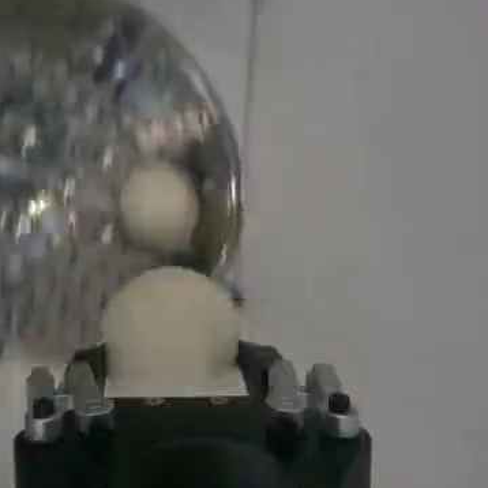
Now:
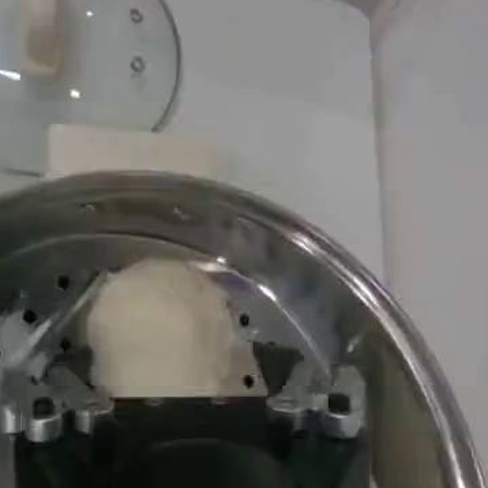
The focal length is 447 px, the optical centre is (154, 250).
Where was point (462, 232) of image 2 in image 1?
[286, 131]
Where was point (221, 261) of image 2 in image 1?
[123, 70]
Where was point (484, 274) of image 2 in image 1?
[293, 153]
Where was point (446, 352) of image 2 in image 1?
[269, 206]
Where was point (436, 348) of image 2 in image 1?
[264, 206]
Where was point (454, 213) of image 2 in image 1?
[283, 120]
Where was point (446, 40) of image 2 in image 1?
[293, 12]
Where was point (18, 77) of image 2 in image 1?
out of view
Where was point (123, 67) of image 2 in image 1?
out of view
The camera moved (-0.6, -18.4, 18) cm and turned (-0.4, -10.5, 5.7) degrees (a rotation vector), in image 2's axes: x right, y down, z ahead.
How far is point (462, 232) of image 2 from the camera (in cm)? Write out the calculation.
Match in image 1: (286, 131)
Lens distortion: too large to triangulate
Depth ≈ 41.5 cm
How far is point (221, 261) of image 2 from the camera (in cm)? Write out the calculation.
Match in image 1: (123, 70)
Lens distortion: small
Without the rotation = (123, 70) rotated by (0.4, 10.5, -5.7) degrees = (187, 66)
Disparity in y = 66 − 261 = -195 px
Pixels from centre = 66 − 250 = -184 px
Depth = (focal length × move down − pixels from centre × move ahead) ÷ disparity = (447 × (-18.4) − (-184) × 18) ÷ (-195) = (-8224.8 − (-3312)) ÷ (-195) = -4912.8 ÷ (-195) = 25.2 cm
